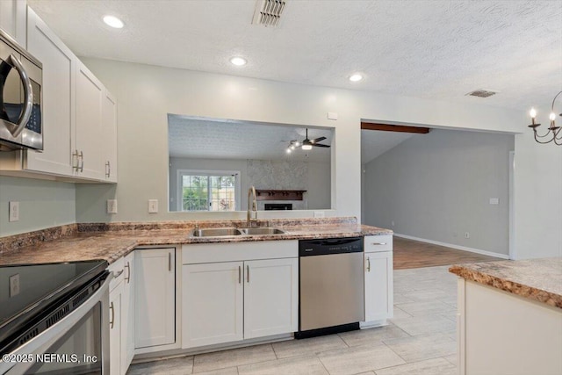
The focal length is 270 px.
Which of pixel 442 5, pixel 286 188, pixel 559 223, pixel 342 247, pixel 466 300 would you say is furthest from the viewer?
pixel 286 188

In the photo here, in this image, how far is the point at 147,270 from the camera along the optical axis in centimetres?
197

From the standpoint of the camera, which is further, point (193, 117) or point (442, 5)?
point (193, 117)

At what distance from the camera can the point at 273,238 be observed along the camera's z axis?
2188mm

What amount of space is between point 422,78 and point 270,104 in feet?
5.52

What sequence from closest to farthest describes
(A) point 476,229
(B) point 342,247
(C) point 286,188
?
1. (B) point 342,247
2. (A) point 476,229
3. (C) point 286,188

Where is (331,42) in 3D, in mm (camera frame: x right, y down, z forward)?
(422, -1210, 2223)

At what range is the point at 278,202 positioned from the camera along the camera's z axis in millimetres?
8633

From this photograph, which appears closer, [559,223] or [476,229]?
[559,223]

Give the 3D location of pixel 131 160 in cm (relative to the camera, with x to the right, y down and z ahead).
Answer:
(-140, -26, 250)

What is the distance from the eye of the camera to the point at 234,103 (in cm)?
279

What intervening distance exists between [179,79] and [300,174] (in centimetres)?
654

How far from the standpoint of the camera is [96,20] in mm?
1920

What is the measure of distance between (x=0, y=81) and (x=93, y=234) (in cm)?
156

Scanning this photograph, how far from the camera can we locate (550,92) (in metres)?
3.38

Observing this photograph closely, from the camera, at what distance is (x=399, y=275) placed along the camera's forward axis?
4.16 meters

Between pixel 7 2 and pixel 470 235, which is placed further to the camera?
pixel 470 235

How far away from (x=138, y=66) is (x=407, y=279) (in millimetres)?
4349

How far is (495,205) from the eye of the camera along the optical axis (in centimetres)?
527

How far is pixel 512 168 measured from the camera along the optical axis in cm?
493

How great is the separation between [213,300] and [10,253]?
4.19ft

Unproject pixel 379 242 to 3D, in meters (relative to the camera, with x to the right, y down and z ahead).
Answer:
(0.92, 0.52, 2.49)

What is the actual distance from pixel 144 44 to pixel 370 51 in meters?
1.93
